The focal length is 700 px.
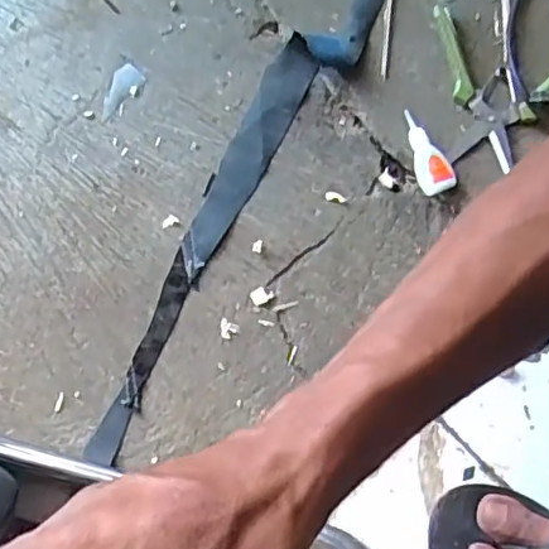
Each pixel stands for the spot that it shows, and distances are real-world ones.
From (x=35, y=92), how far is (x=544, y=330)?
51.6 cm

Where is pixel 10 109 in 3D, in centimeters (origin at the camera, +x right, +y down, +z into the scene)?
(-24.2, -15.2, 64.7)

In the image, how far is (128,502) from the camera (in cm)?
24.0

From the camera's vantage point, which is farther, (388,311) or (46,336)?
(46,336)

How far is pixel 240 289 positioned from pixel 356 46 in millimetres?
251

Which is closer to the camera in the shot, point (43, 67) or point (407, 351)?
point (407, 351)

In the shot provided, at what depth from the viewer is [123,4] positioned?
0.659 m

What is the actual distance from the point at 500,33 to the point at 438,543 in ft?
1.531

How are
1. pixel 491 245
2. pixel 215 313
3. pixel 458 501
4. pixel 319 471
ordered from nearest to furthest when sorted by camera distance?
pixel 319 471 < pixel 491 245 < pixel 458 501 < pixel 215 313

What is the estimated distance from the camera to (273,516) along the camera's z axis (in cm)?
24.0

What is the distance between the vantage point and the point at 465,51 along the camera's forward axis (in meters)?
0.663

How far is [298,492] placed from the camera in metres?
0.249

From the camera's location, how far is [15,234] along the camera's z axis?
0.624 meters

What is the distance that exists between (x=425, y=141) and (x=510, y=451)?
0.273 m

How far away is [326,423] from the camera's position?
0.260m

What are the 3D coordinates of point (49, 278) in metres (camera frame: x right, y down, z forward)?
(-0.196, 0.003, 0.617)

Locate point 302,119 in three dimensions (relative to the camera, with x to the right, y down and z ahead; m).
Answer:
(0.026, -0.143, 0.645)

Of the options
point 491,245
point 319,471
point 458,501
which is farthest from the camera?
point 458,501

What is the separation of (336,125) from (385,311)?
1.252 ft

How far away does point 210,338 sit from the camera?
0.604 metres

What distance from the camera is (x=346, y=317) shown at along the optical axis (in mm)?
611

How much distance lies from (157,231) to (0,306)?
149 millimetres

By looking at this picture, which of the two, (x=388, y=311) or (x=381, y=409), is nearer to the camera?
(x=381, y=409)
